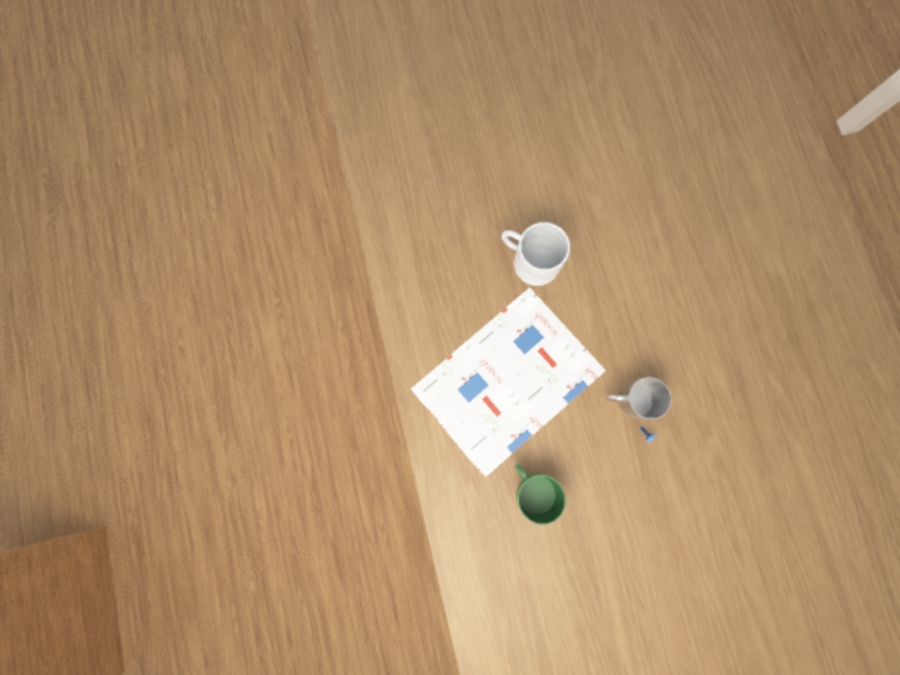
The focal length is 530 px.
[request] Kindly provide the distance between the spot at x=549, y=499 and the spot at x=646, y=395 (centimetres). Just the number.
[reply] 26
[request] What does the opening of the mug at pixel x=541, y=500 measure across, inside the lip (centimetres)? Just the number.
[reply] 8
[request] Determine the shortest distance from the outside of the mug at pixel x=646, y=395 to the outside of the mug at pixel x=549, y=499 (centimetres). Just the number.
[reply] 17
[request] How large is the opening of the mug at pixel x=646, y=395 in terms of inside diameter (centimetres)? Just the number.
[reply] 7
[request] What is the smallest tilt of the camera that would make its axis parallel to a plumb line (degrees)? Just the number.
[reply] 9
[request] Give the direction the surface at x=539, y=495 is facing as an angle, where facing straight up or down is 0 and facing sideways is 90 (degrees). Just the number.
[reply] 0
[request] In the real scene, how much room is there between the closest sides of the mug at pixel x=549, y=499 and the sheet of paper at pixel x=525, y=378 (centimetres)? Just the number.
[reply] 3
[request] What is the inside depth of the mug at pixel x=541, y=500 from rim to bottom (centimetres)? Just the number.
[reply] 7
